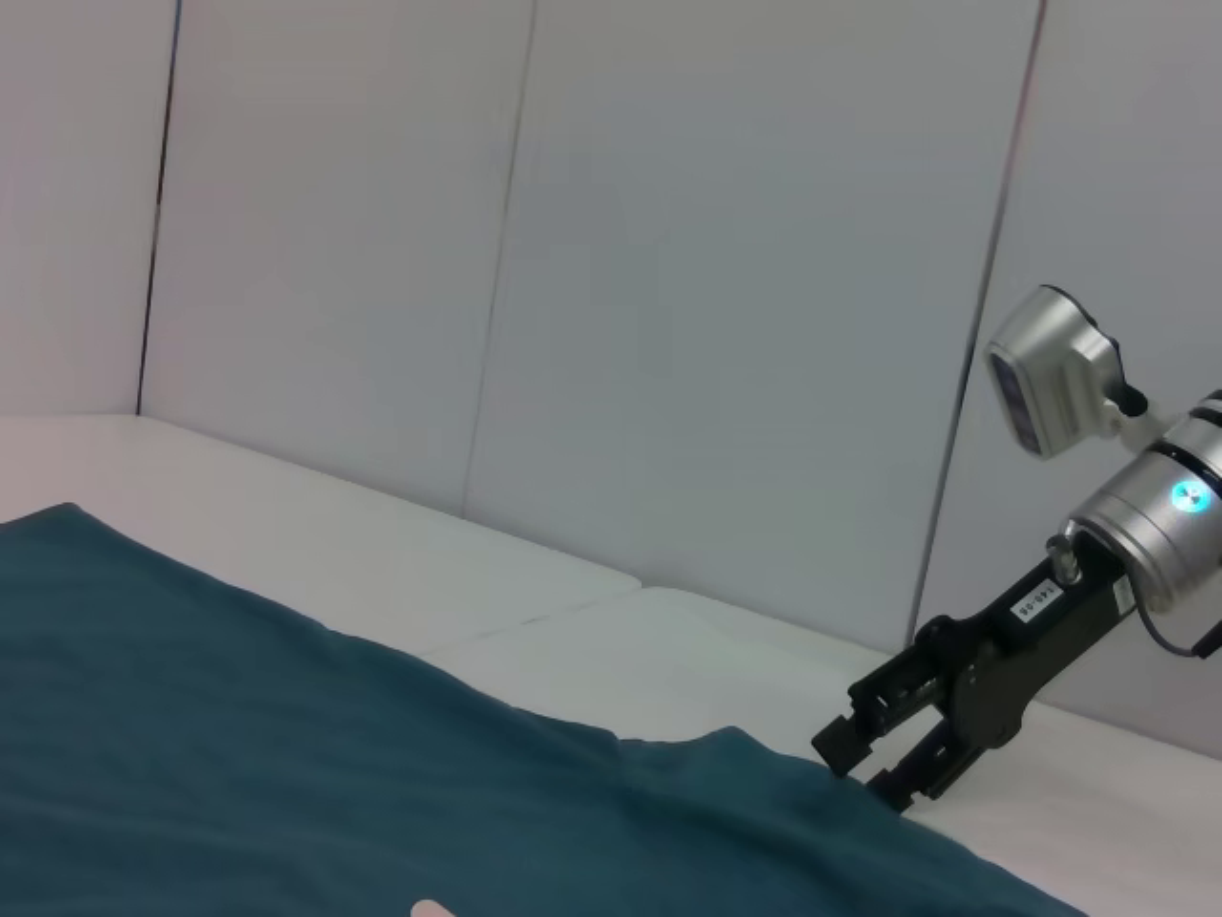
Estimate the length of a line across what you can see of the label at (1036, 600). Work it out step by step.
True size: about 2.3 cm
Edge pixels: (1018, 616), (1056, 584)
Size in pixels = sqrt((1056 - 1018)^2 + (616 - 584)^2) = 50 px
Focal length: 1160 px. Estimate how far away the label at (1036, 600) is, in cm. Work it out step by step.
Distance = focal length * true size / size in pixels = 1160 * 2.3 / 50 = 53.4 cm
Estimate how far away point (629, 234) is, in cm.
89.2
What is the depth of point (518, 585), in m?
0.809
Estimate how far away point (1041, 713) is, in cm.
73.0
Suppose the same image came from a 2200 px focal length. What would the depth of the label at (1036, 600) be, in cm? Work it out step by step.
Distance = focal length * true size / size in pixels = 2200 * 2.3 / 50 = 101.2 cm
